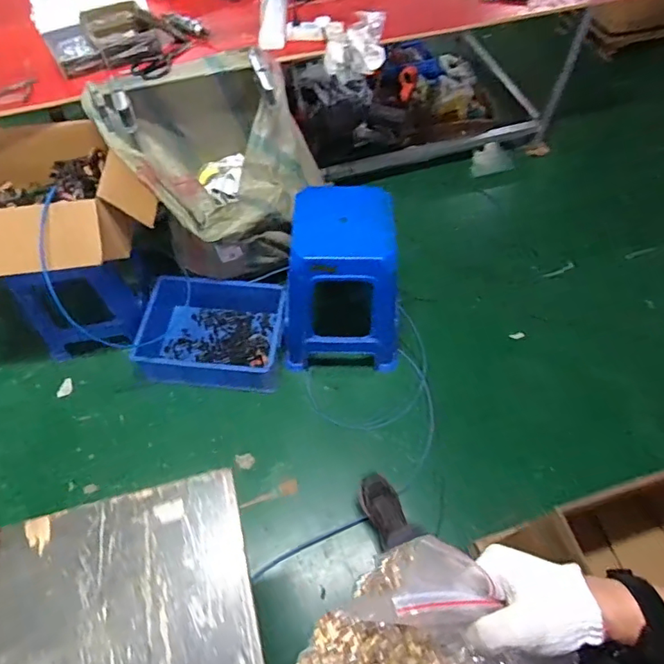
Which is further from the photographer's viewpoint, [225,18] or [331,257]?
[225,18]

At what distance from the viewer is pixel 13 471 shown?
1579mm

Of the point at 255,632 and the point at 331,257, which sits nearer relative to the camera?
the point at 255,632

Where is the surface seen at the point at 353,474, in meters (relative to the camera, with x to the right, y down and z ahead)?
(0.068, 0.452, 1.597)

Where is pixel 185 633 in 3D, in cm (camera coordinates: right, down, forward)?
(-21.1, 43.6, 72.7)

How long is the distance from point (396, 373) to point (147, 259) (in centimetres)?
107.9

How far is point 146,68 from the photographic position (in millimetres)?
1490

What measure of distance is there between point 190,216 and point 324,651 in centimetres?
133.3

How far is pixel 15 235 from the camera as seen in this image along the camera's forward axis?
144.4 cm

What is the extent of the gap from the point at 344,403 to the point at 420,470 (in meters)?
0.338

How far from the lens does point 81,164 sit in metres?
1.600

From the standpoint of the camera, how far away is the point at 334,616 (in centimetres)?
50.5

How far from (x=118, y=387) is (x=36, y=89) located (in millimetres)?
949

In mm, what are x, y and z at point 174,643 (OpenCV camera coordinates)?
(-226, 446, 722)

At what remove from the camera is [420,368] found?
1860 mm

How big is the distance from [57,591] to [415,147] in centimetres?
233.6

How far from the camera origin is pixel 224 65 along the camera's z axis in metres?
1.506

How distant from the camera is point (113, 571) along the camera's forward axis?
2.524 ft

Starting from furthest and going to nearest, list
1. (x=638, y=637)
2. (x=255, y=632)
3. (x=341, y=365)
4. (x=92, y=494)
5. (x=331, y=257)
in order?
(x=341, y=365), (x=92, y=494), (x=331, y=257), (x=255, y=632), (x=638, y=637)

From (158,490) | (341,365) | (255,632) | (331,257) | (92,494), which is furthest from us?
(341,365)

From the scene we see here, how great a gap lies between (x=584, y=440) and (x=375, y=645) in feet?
5.208

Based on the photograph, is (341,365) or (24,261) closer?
(24,261)

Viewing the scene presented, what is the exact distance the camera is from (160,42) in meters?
1.533
